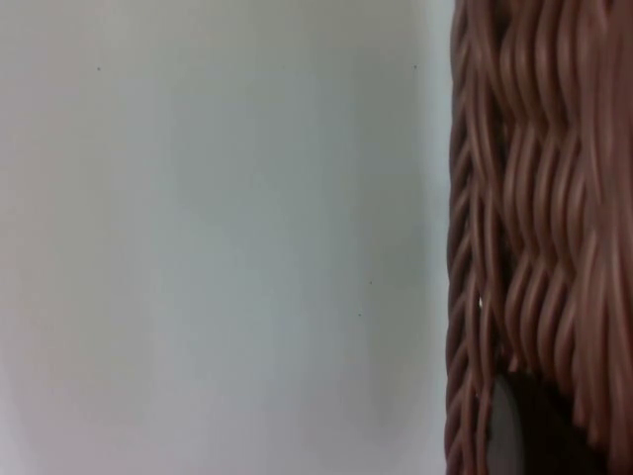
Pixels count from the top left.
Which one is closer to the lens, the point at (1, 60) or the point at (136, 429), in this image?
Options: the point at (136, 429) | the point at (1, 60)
the point at (1, 60)
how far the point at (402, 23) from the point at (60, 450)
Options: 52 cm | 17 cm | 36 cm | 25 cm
25 cm
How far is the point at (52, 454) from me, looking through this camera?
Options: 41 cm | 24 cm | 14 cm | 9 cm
24 cm
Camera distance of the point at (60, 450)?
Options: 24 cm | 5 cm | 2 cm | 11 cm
24 cm
